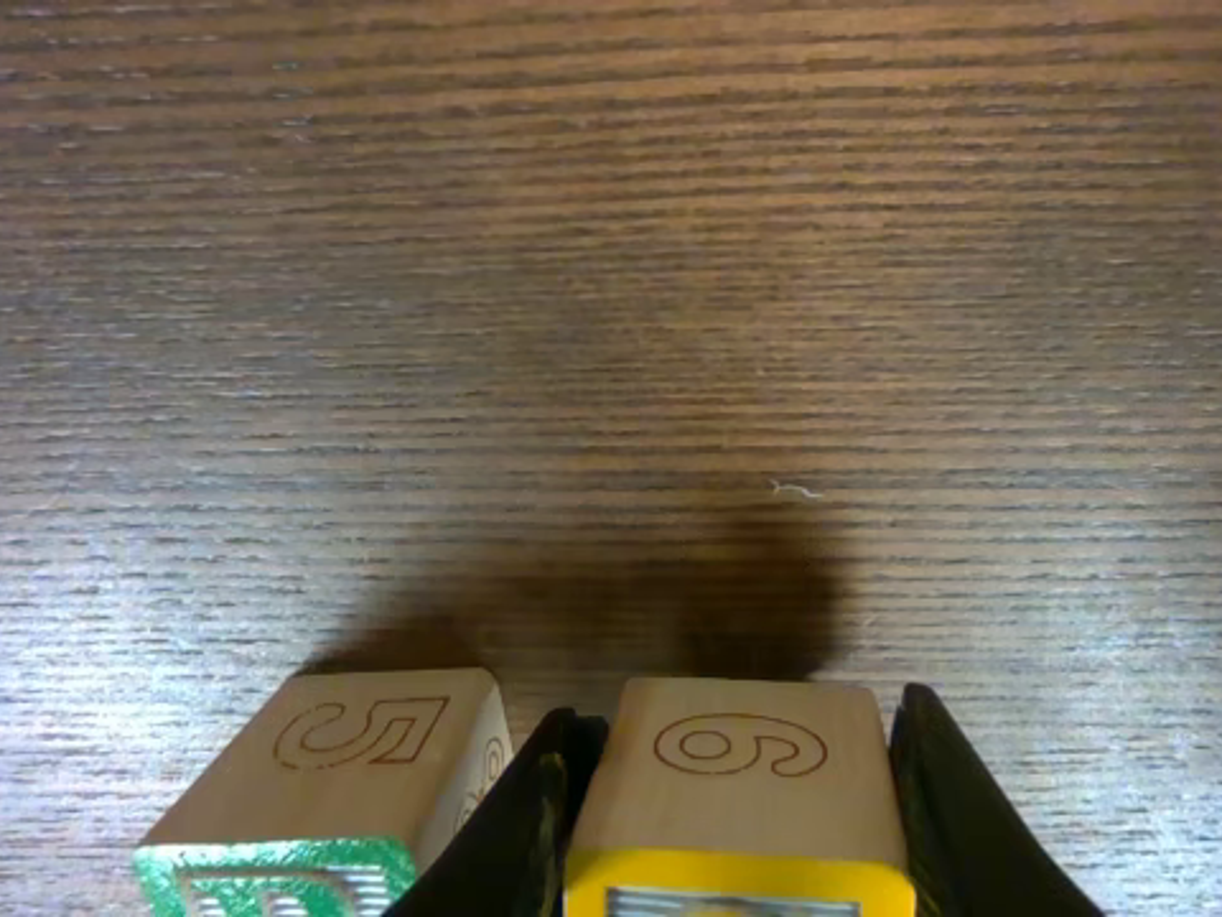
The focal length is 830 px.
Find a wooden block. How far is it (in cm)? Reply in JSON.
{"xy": [739, 813], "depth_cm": 7.3}
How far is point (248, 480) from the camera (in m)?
0.106
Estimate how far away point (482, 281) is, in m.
0.097
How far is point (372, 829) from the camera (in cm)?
8.1
